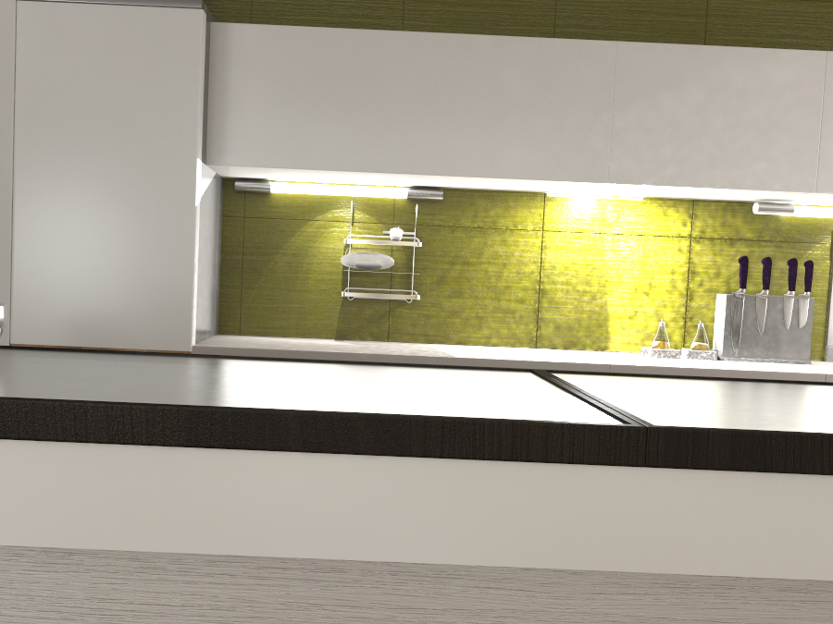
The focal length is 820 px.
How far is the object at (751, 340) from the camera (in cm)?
277.8
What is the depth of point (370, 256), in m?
2.755
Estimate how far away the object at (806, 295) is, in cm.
273.1
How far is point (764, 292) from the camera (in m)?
2.724
